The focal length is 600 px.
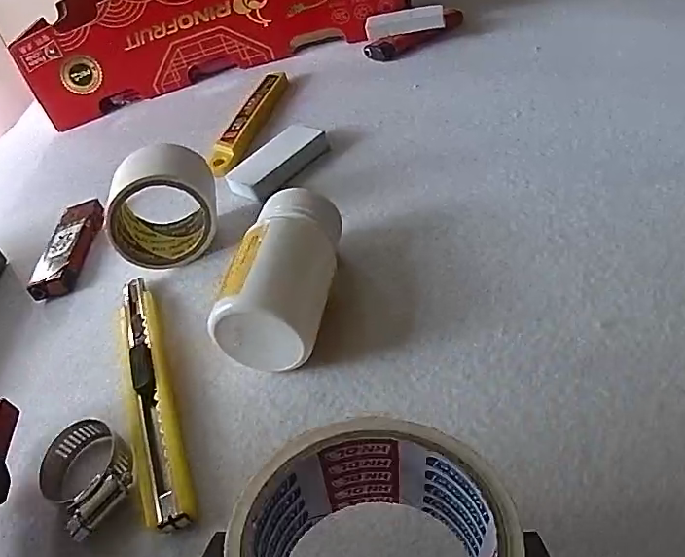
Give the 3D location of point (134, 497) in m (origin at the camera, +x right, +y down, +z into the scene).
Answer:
(-0.070, 0.069, 0.180)

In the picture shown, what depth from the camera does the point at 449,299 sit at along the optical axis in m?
0.20

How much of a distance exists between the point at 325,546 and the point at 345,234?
129mm

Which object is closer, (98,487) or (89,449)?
(98,487)

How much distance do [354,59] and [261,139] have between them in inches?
3.79

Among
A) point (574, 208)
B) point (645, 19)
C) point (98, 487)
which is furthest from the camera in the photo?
point (645, 19)

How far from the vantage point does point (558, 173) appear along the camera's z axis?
0.24 metres

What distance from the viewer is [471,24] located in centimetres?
37.3

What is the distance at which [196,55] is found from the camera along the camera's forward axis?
398 millimetres

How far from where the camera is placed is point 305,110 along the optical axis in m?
0.33

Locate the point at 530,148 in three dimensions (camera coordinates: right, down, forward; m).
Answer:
(0.083, -0.061, 0.258)

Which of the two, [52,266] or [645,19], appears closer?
[52,266]

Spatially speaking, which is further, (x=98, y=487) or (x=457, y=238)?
(x=457, y=238)

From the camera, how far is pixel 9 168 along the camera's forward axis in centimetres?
42.4

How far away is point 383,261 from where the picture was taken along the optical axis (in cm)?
22.7

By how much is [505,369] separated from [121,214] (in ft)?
0.56

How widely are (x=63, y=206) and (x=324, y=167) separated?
17.0 cm

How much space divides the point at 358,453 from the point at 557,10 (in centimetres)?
37.0

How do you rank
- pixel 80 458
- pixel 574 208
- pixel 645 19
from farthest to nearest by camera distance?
1. pixel 645 19
2. pixel 574 208
3. pixel 80 458

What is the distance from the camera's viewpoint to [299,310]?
7.26 inches

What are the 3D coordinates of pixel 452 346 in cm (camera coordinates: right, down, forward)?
(3.6, 2.1, 19.0)

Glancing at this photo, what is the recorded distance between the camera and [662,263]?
0.19 m

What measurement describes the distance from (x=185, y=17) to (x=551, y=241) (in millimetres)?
298
